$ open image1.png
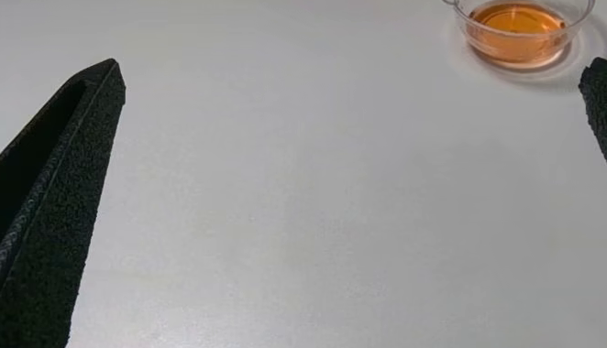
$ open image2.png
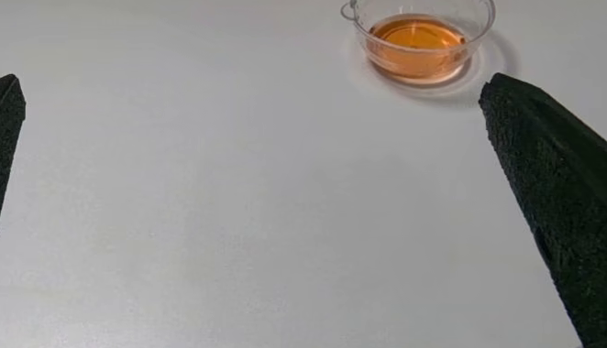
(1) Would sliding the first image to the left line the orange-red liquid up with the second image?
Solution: yes
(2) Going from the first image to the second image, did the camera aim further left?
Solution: no
